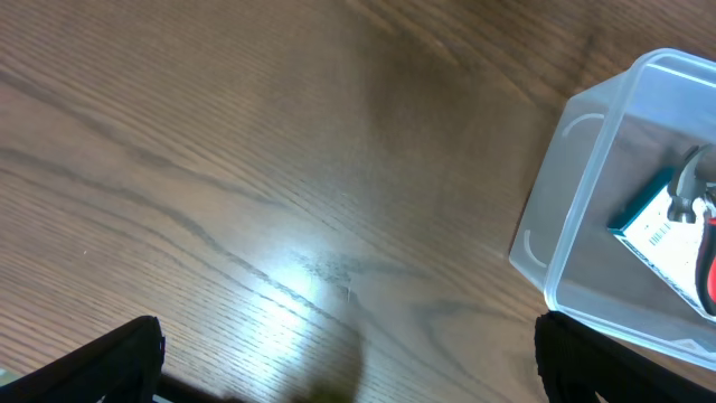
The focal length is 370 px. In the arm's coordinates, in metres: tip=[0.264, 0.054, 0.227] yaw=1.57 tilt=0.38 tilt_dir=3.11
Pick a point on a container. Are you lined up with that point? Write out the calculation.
Container: pixel (634, 121)
Where the gripper would land: (356, 220)
Offset right in the image ≈ 0.248 m
Offset up in the image ≈ 0.092 m
Image right, in the arm's axes = (cos(yaw), sin(yaw)) = (cos(1.57), sin(1.57)) = (0.001, 1.000)
Image up, in the arm's axes = (-sin(yaw), cos(yaw)) = (-1.000, 0.001)
Move = offset right × image right + offset up × image up = 0.248 × (0.001, 1.000) + 0.092 × (-1.000, 0.001) = (-0.092, 0.248) m
Goal = tip + move = (0.264, 0.054) + (-0.092, 0.248) = (0.172, 0.302) m
Length of the move = √((-0.092)² + 0.248²) = 0.265 m
Lined up (within 0.02 m)? 0.265 ≥ 0.02, so no
